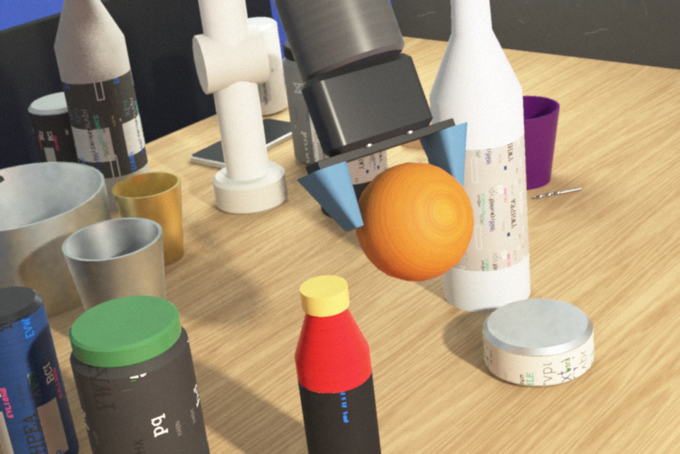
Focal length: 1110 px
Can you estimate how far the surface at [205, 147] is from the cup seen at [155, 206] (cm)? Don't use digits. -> Thirty-five centimetres
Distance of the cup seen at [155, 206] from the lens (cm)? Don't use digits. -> One hundred seven centimetres
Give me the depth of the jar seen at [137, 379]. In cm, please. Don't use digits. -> Sixty-nine centimetres
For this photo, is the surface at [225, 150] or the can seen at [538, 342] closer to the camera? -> The can seen at [538, 342]
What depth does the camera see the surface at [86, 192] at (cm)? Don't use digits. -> One hundred thirteen centimetres
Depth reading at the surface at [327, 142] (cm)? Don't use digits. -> Seventy-one centimetres
